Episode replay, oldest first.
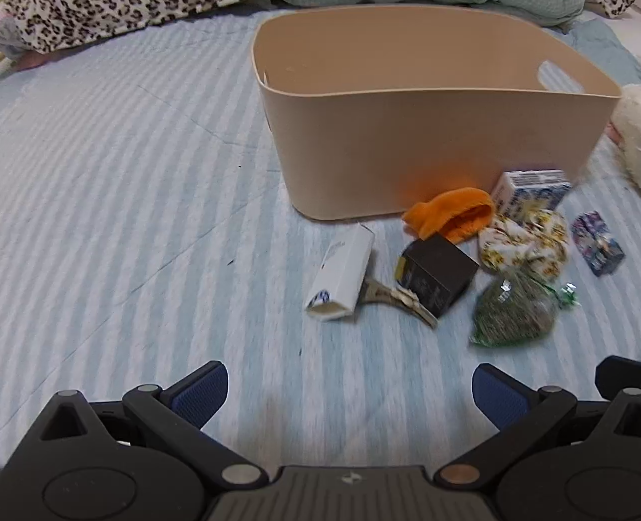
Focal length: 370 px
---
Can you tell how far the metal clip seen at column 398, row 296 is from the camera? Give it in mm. 226 mm
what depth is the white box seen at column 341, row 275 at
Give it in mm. 223 mm
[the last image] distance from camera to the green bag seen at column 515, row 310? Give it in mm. 204 mm
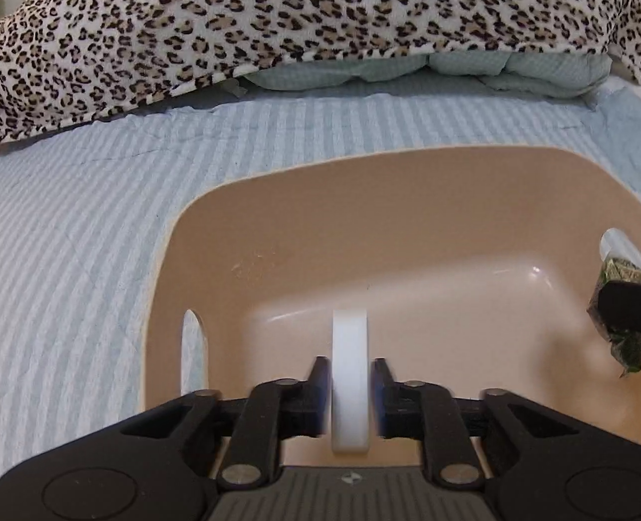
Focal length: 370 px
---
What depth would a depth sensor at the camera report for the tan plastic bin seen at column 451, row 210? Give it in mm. 253 mm
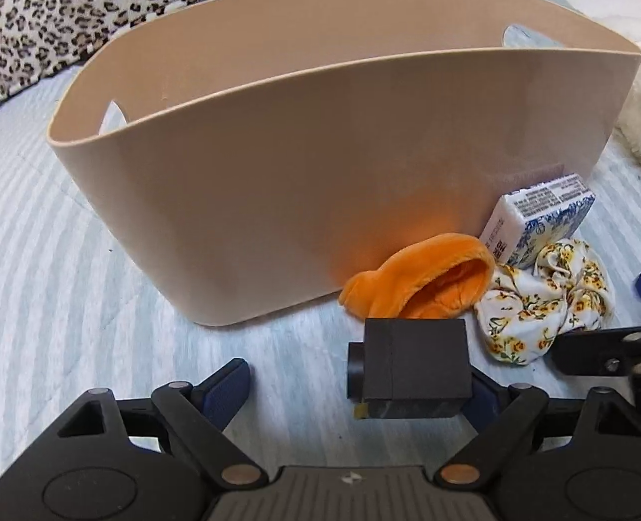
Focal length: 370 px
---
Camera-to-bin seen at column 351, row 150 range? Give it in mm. 109 mm
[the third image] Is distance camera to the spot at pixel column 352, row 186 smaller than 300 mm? yes
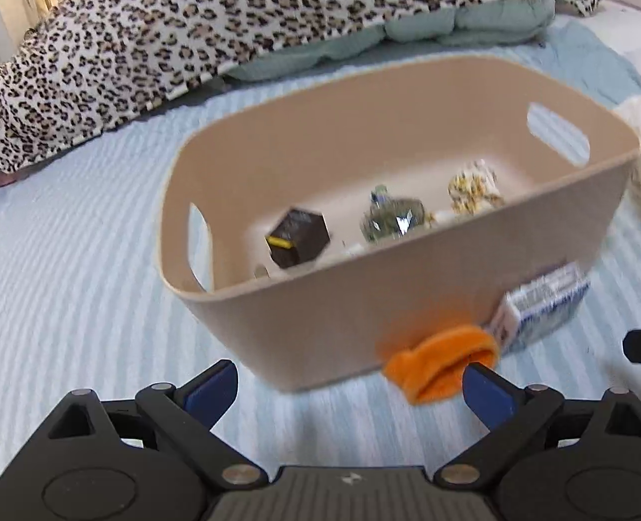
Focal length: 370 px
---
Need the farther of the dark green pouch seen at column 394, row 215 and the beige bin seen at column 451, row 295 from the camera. the dark green pouch
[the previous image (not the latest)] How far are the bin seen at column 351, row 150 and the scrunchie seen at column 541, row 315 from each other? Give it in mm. 103 mm
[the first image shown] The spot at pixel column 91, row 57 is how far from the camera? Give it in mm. 561 mm
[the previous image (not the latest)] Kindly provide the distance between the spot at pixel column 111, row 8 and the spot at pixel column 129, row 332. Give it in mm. 560 mm
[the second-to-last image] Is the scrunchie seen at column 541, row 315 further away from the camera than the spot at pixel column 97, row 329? no
